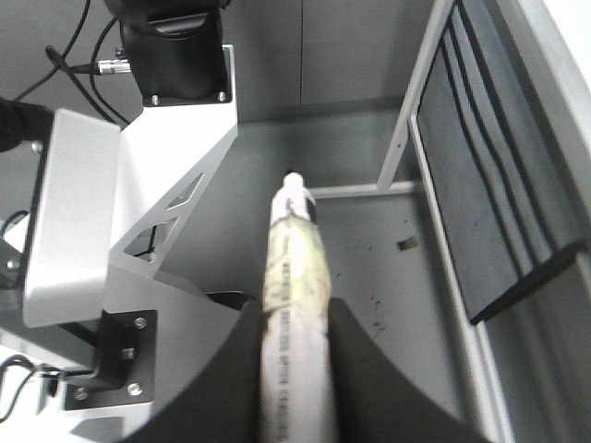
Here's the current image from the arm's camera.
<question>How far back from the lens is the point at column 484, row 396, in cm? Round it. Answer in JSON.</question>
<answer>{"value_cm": 63}</answer>
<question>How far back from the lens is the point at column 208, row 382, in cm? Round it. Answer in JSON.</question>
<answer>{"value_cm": 8}</answer>
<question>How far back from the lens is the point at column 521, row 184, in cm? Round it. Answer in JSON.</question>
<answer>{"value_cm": 51}</answer>
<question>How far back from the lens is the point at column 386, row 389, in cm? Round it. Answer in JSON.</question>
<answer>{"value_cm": 8}</answer>
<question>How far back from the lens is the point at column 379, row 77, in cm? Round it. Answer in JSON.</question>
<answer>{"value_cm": 118}</answer>
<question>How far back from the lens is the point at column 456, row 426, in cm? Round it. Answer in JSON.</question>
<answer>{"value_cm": 7}</answer>
